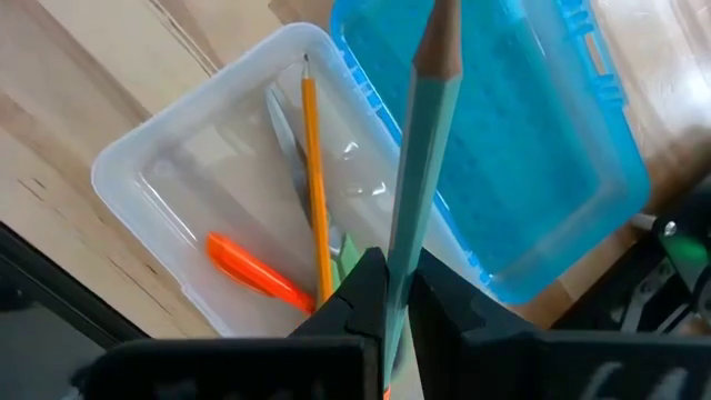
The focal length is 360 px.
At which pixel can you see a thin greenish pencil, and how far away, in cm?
(422, 145), 6.4 cm

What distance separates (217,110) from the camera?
201mm

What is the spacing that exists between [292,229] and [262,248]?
21 millimetres

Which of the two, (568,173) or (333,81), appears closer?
(333,81)

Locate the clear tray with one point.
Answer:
(167,167)

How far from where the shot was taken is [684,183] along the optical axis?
0.938 feet

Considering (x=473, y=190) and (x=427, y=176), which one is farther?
(x=473, y=190)

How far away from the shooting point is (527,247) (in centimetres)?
26.6

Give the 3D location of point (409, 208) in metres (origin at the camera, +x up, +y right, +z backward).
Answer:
(-0.001, 0.010, -0.075)

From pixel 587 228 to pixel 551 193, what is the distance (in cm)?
3.8

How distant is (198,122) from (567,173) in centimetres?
25.1

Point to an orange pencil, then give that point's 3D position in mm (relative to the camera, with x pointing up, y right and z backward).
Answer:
[313,167], at (20, -28, -208)

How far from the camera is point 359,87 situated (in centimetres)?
21.5

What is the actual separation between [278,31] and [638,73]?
0.847ft

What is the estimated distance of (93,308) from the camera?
0.20 metres

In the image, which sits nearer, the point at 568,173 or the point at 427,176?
the point at 427,176

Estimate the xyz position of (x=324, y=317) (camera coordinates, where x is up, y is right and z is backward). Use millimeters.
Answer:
(-21, -7, -65)

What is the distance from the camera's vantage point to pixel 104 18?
0.596ft

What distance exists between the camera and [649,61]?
0.863ft

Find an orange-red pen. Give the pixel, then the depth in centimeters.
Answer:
[254, 268], 21.5 centimeters

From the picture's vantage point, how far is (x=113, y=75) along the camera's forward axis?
18.7cm
